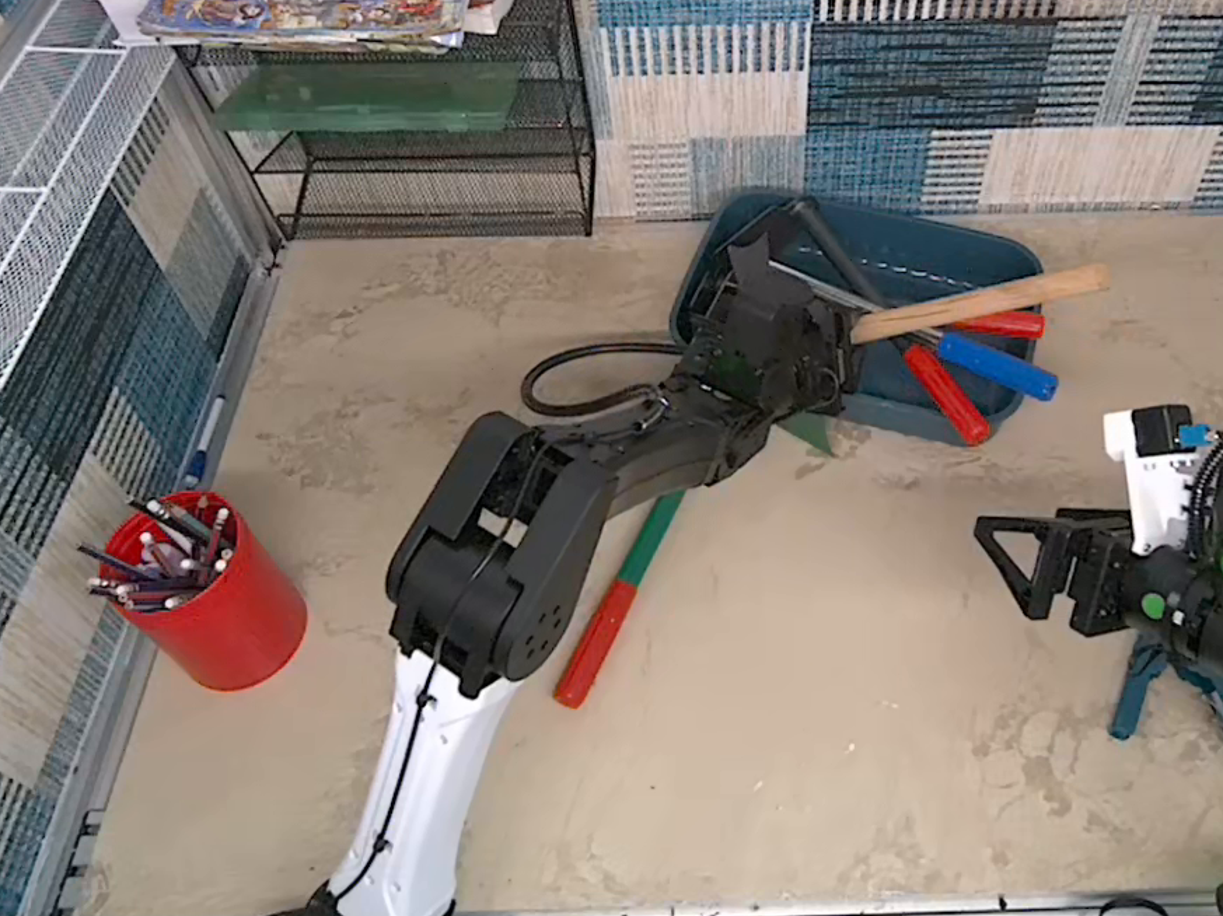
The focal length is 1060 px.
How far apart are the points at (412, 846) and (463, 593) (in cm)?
16.8
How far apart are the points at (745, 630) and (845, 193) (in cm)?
54.6
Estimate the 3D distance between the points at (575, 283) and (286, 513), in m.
0.381
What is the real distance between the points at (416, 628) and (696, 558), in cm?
40.8
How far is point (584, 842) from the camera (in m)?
0.818
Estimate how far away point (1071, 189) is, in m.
1.255
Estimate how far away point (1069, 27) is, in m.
1.087
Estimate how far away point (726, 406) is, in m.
0.803
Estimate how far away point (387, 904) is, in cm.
63.0
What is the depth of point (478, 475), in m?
0.605
